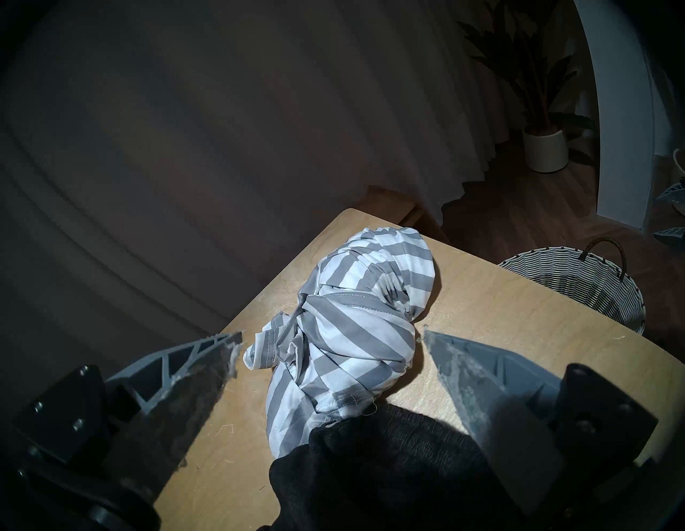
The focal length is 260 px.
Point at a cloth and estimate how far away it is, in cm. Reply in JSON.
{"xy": [343, 347], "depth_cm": 20.7}
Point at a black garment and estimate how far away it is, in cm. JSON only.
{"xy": [391, 469], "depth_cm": 13.1}
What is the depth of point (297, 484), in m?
0.143
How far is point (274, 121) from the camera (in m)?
0.850
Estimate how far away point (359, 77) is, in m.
0.881
